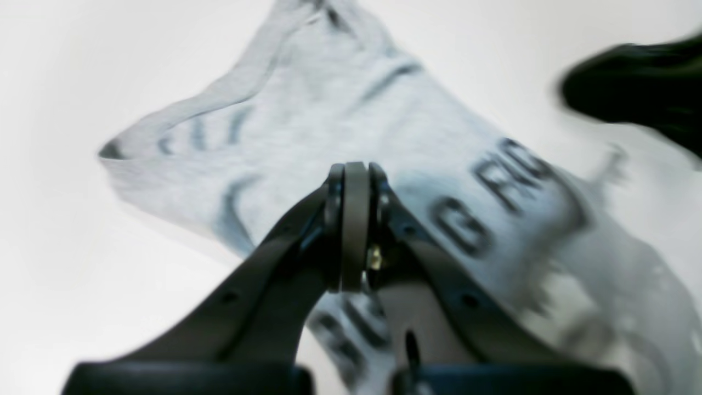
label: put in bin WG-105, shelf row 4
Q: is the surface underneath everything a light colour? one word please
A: yes
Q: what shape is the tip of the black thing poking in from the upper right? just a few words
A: rounded and blunt
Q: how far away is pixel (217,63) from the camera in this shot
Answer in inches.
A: Approximately 8.7 inches
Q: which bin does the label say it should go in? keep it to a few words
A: bin WG-105
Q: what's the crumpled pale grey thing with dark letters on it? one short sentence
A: it's a piece of cloth, probably a garment.
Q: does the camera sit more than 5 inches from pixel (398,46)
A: Yes
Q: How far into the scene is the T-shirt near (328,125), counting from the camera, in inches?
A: Approximately 7.9 inches
